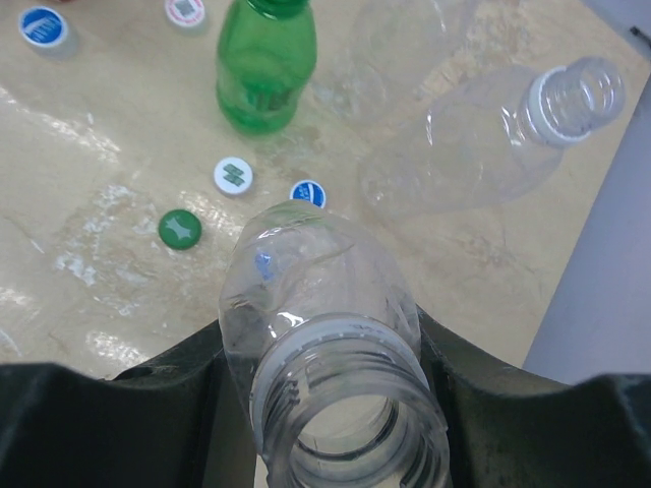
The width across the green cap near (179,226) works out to 30 mm.
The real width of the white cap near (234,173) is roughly 29 mm.
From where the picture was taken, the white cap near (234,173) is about 304 mm away.
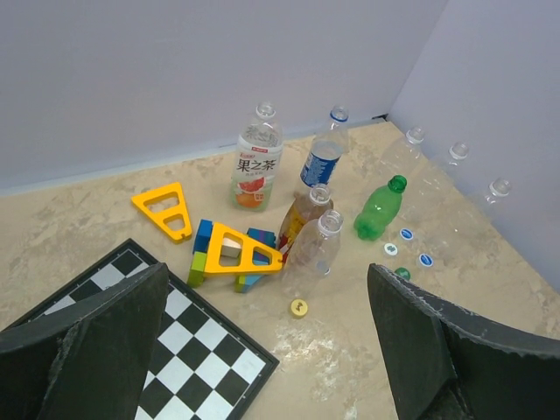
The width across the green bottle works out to 58 mm.
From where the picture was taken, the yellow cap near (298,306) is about 570 mm away.
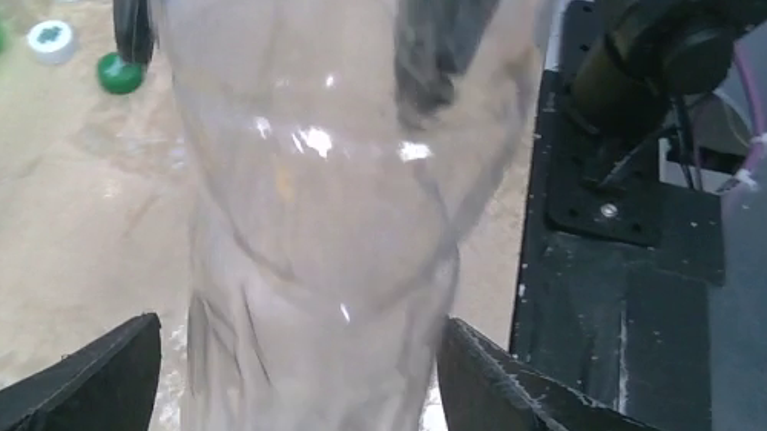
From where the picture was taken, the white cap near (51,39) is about 414 mm away.
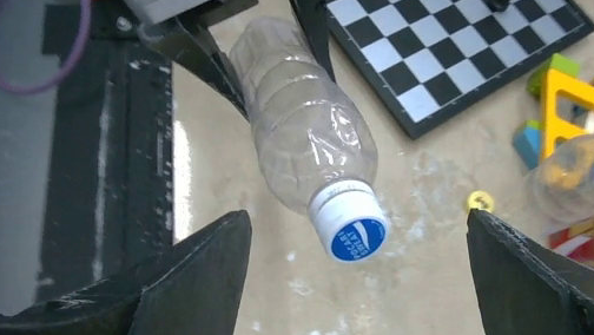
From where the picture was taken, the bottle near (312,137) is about 217 mm away.
